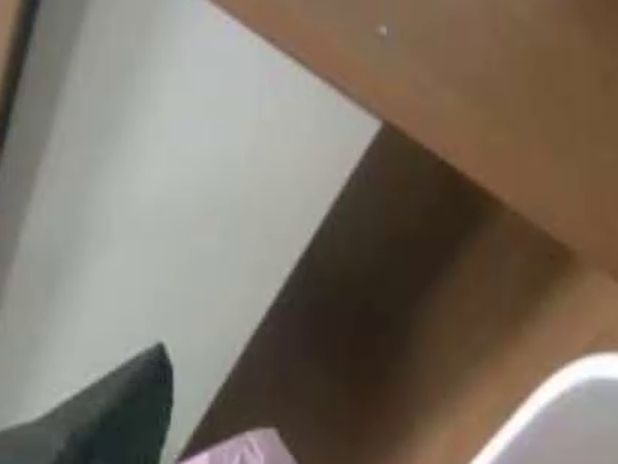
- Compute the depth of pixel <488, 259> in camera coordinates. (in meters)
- about 0.636 meters
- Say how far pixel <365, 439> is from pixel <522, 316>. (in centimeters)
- about 22.9 centimeters
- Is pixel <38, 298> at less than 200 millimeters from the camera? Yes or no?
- no
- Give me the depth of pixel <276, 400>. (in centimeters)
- about 73.8 centimeters
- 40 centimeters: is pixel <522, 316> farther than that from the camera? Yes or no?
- yes
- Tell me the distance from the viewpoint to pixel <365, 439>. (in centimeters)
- about 73.3 centimeters
